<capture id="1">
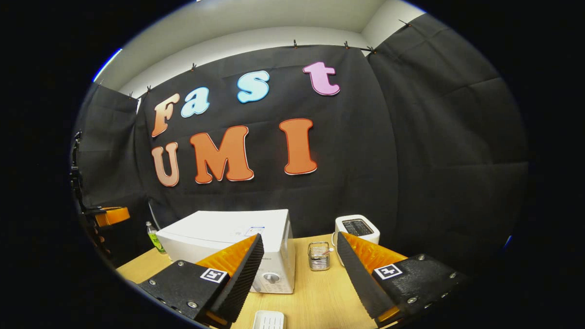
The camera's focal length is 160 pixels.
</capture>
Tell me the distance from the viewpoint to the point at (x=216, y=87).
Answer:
roughly 760 millimeters
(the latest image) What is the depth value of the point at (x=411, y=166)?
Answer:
roughly 692 millimeters
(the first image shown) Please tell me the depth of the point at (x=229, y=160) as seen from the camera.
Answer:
roughly 774 millimeters
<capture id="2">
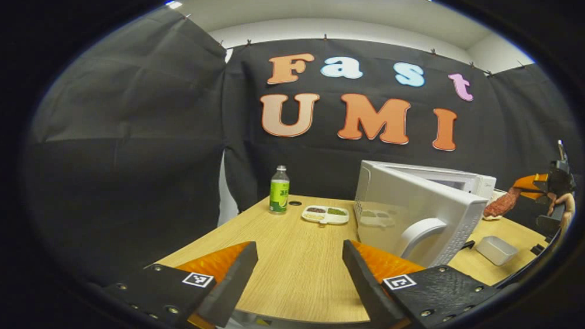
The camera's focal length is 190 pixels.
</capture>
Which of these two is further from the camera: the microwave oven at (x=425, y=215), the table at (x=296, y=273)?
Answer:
the table
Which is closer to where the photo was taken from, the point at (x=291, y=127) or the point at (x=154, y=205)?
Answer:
the point at (x=154, y=205)
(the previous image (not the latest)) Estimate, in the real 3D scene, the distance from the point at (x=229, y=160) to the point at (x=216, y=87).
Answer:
roughly 530 millimeters
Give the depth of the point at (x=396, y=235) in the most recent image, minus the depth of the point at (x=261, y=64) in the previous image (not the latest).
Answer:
-529 millimeters
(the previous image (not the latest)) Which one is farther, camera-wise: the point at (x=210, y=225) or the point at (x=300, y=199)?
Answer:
the point at (x=300, y=199)
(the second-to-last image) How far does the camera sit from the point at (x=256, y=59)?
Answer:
roughly 752 millimeters
